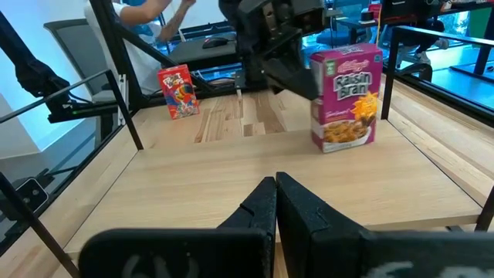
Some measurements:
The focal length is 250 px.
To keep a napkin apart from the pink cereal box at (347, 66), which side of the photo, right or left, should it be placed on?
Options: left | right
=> left
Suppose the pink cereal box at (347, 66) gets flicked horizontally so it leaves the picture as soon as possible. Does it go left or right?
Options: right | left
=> right
